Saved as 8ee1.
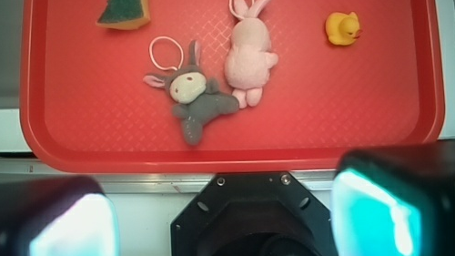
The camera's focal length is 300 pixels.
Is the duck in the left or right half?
right
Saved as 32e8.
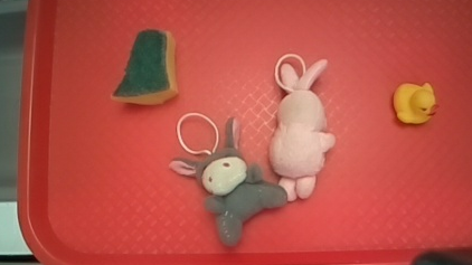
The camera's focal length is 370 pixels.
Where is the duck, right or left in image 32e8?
right
